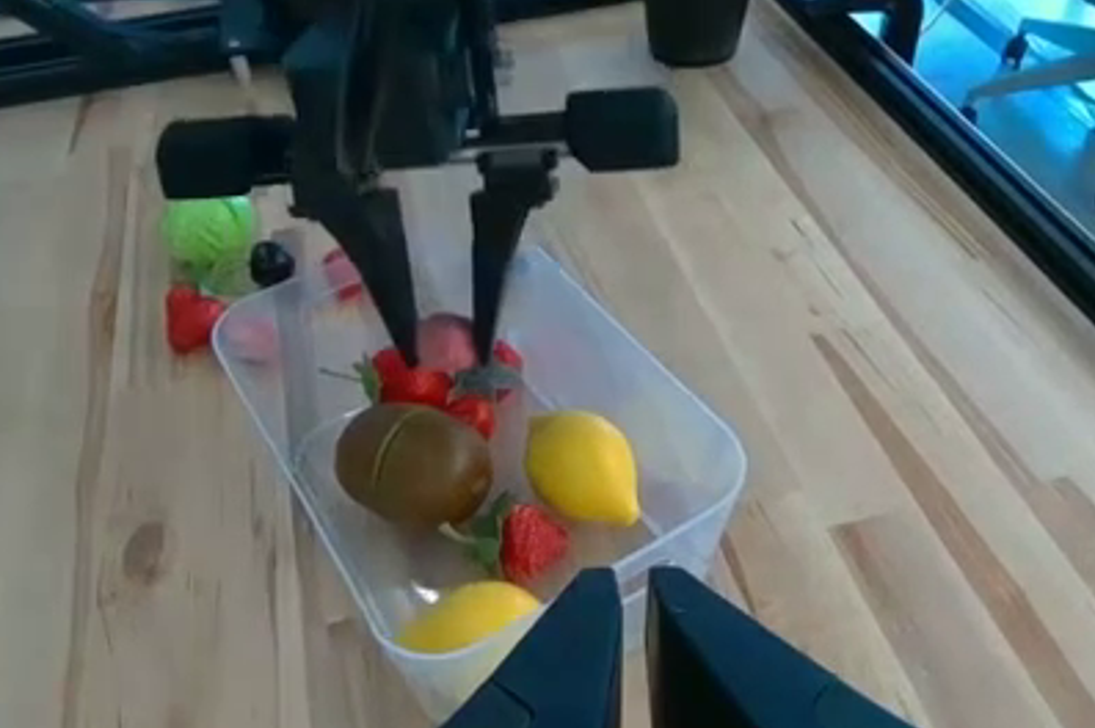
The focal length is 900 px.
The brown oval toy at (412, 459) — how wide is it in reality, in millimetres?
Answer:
63 mm
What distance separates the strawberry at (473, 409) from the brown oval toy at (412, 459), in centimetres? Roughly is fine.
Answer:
5 cm
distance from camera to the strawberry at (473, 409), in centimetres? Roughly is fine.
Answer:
39 cm
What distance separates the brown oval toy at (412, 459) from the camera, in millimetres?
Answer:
355 mm
